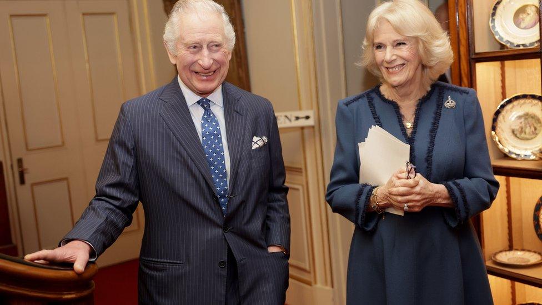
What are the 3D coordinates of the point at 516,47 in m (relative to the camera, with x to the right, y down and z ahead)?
(1.05, -0.45, 2.41)

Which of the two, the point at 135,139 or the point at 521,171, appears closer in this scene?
the point at 135,139

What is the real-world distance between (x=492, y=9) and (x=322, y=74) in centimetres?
115

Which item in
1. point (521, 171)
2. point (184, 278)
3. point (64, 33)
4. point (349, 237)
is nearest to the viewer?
point (184, 278)

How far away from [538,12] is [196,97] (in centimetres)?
144

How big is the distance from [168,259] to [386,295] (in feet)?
2.45

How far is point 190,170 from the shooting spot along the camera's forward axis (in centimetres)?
173

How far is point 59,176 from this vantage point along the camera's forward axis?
516 centimetres

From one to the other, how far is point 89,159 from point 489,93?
12.7 feet

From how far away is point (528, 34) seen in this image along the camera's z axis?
2.39m

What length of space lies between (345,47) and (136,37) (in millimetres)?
2689

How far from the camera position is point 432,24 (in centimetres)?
191

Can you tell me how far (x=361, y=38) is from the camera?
328 cm

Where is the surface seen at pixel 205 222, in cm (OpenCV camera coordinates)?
(-20, 22, 174)

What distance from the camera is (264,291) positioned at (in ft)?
5.97

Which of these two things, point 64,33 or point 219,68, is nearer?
point 219,68

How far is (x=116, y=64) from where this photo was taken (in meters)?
5.36

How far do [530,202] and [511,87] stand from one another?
1.74 feet

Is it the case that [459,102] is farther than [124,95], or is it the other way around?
[124,95]

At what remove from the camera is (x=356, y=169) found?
6.54ft

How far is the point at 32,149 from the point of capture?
5.02 metres

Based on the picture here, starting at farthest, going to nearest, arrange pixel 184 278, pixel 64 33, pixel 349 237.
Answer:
pixel 64 33 → pixel 349 237 → pixel 184 278

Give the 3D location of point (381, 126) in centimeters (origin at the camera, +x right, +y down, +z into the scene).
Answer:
(38, -9, 193)
